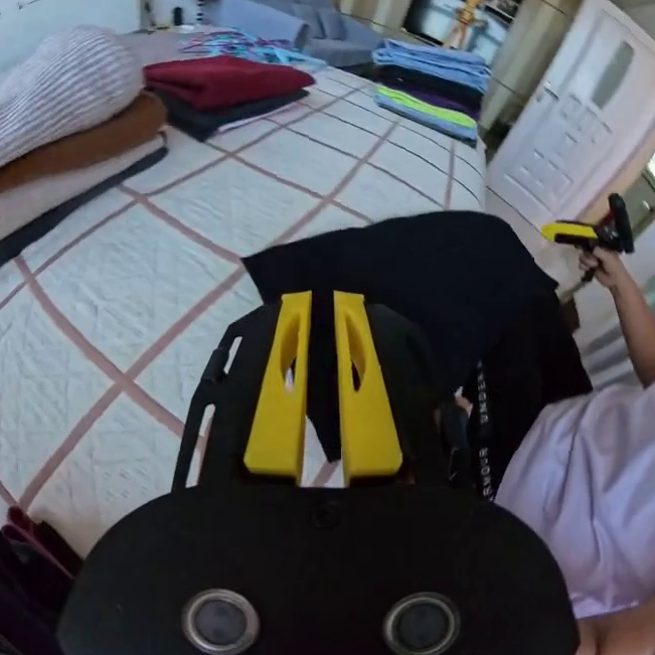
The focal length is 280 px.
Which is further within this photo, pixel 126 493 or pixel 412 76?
pixel 412 76

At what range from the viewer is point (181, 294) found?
1.057 feet

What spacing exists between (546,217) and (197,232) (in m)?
3.27

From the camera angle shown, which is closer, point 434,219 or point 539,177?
point 434,219

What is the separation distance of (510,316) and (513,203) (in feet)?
9.05

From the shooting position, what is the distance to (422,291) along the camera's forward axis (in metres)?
0.43

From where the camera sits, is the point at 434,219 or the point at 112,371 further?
the point at 434,219

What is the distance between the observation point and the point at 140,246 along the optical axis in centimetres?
33.3

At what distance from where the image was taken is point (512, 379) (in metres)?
0.49

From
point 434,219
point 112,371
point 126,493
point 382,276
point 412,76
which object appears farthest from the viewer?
point 412,76

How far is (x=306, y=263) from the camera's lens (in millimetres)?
357

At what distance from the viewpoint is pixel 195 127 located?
44.9cm

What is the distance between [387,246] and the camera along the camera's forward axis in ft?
1.43

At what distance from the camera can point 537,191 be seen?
2165 mm

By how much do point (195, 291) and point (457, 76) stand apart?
1.15 metres

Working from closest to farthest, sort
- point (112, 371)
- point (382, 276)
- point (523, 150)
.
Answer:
point (112, 371), point (382, 276), point (523, 150)

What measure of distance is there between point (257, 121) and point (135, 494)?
77.9 cm

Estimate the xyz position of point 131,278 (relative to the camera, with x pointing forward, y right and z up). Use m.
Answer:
(0.309, -0.256, 0.060)

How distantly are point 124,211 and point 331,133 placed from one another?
559 millimetres

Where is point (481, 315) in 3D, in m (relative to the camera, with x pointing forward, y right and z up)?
(0.474, 0.281, 0.017)

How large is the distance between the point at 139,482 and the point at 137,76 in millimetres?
527

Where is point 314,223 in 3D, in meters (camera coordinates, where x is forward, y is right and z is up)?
(0.443, -0.021, 0.170)

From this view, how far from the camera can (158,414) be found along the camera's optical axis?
0.834 ft
